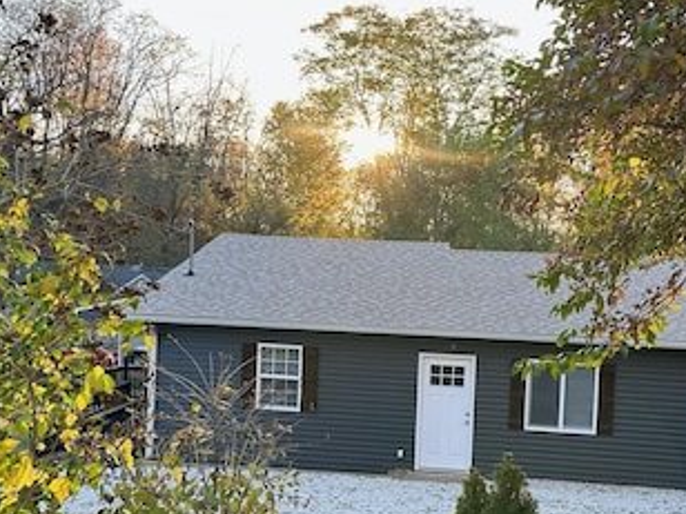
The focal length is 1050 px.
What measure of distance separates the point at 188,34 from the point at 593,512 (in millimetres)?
19298

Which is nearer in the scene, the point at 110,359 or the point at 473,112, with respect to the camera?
the point at 110,359

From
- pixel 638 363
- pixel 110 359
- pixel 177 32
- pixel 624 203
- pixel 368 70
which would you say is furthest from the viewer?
pixel 368 70

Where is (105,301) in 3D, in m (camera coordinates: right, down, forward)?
(-0.71, 0.14, 3.28)

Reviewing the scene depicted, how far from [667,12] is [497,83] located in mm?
30743

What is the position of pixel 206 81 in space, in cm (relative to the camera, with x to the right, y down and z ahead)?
(-374, -486, 3041)

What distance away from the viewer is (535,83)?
3.51m

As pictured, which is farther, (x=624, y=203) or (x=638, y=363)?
(x=638, y=363)

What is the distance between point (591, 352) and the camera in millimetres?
4226

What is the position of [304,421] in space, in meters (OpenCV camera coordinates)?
(-0.63, 2.70, 17.17)

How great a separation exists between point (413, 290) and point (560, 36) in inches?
569

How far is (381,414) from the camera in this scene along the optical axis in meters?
16.9

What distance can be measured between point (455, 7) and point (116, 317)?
31.7m

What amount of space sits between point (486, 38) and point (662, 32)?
103 feet

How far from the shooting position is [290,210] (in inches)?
1232

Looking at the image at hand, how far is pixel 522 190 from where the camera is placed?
3971mm

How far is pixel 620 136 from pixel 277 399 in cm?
1415

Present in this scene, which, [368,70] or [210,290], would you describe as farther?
[368,70]

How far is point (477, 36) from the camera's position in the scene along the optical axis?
110 feet

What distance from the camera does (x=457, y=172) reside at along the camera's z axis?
101 feet

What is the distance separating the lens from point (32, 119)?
10.4 ft

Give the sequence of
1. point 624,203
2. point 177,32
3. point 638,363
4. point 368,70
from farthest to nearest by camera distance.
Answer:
point 368,70 → point 177,32 → point 638,363 → point 624,203

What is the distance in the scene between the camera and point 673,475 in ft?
50.9
